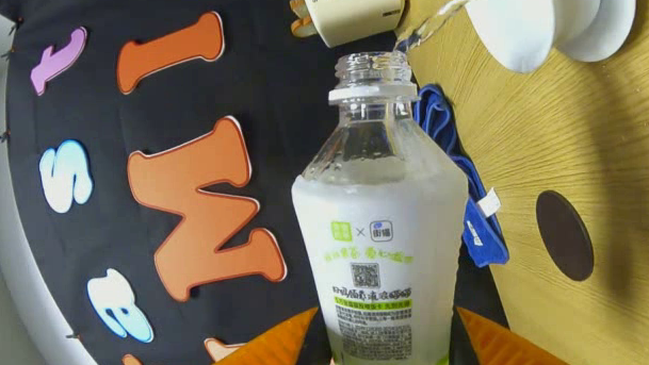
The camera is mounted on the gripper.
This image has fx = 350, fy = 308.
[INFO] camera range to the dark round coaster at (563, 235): 9.9 inches
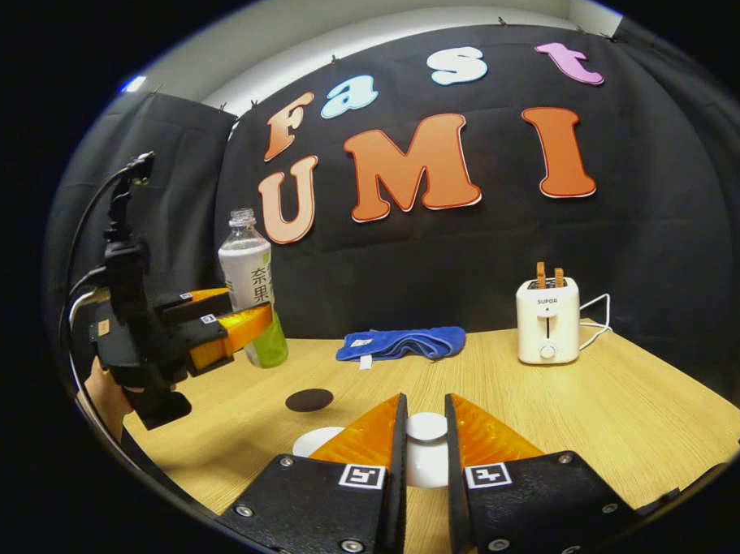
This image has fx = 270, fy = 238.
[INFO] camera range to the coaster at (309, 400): 16.8 inches
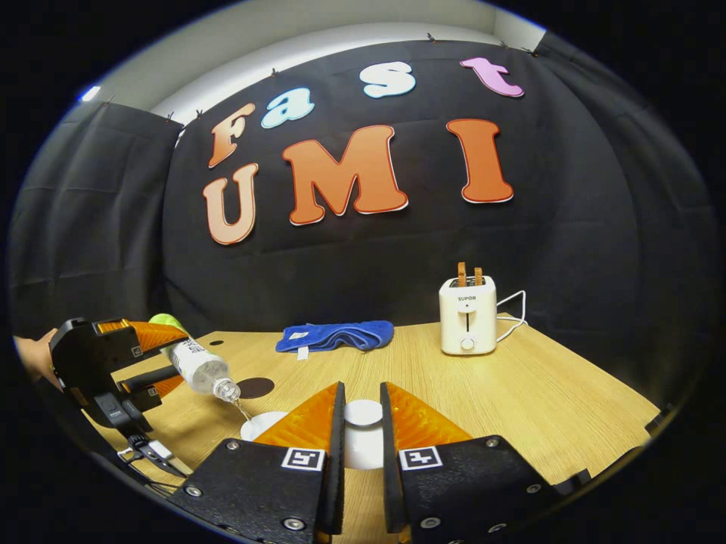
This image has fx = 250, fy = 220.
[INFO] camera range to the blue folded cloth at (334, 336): 24.2 inches
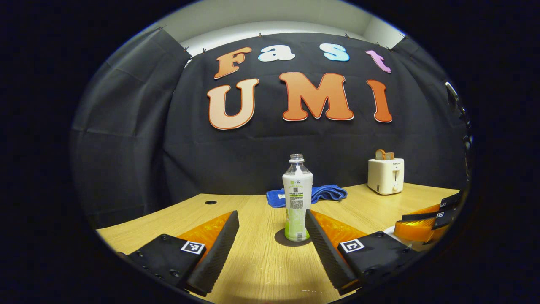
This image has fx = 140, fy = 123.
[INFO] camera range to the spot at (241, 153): 25.1 inches
